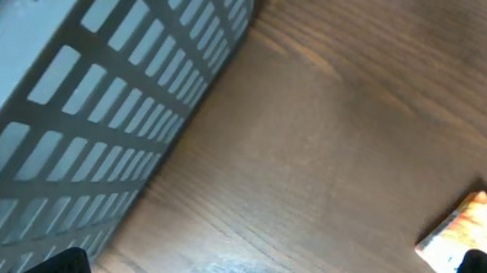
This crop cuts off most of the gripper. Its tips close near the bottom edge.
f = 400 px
Operator: Which way is the orange box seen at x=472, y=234 from the gripper, left or right?
Robot: right
Operator: How much further along its pointing direction must the tool tip go to reach the level of the orange box?
Robot: 7.2 inches
